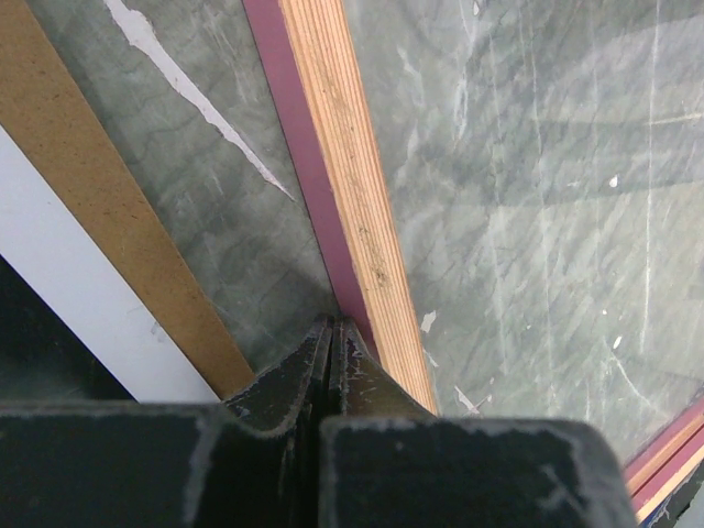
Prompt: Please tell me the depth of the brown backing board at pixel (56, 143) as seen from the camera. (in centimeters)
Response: about 9.9 centimeters

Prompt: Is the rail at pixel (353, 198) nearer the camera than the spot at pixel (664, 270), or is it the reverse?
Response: the rail at pixel (353, 198)

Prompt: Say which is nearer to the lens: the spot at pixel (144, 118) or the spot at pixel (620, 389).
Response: the spot at pixel (144, 118)

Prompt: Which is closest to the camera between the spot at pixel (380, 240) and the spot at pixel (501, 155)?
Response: the spot at pixel (380, 240)

